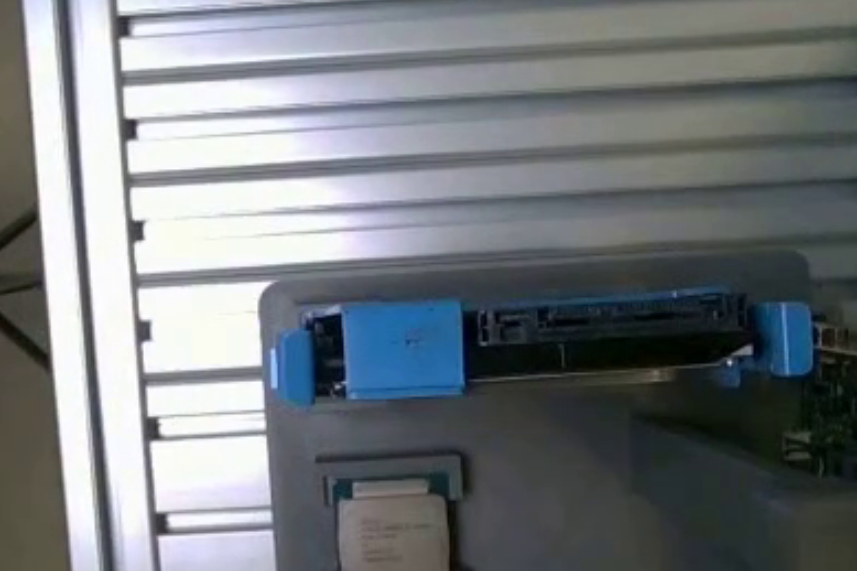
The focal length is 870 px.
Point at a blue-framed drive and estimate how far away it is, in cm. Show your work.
Position in the image: (360, 351)
Edges: (270, 357), (811, 327)
Span in the image = √((811 − 270)² + (357 − 327)²) = 542 px
True span ≈ 11.1 cm
Depth = focal length × true span ÷ span in the image = 870 × 11.1 ÷ 542 = 17.8 cm
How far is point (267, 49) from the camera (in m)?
0.332
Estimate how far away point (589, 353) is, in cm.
18.7
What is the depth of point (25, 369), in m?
1.157
